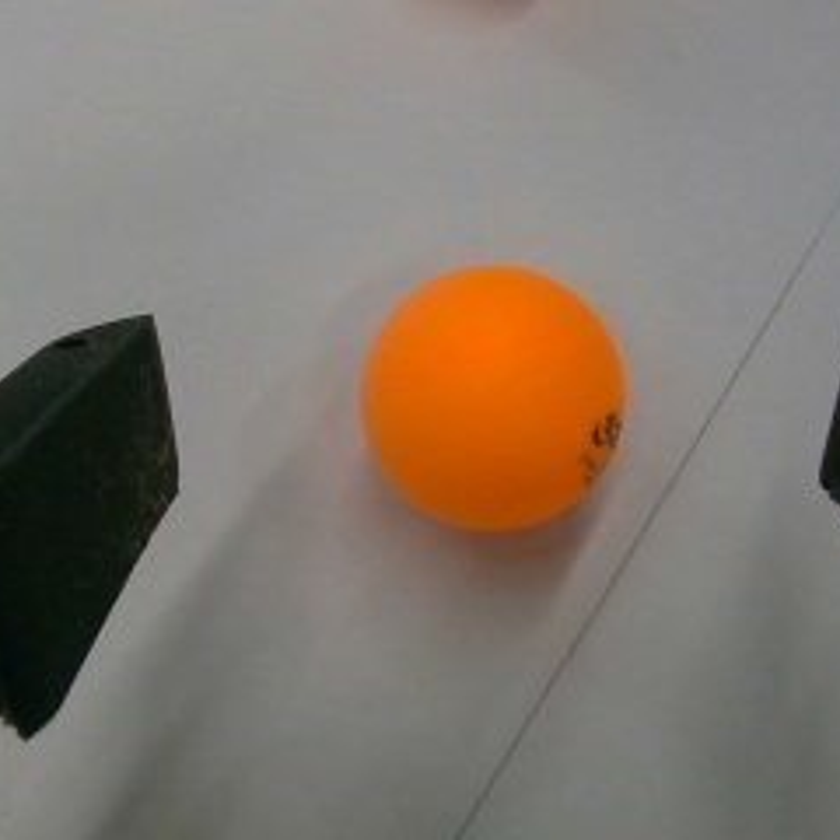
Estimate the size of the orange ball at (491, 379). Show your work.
Physical size: about 3.7 cm
Opposite edges: (491, 267), (491, 530)
Size in the image = 530 - 267 = 263 px
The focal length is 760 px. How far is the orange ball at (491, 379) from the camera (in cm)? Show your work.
Distance from the camera = focal length * physical size / size in the image = 760 * 3.7 / 263 = 10.7 cm
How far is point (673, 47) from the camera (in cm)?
18.3
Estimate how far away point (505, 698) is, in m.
0.12
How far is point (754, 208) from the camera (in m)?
0.17
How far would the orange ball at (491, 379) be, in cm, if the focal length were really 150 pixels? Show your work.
Distance from the camera = focal length * physical size / size in the image = 150 * 3.7 / 263 = 2.1 cm
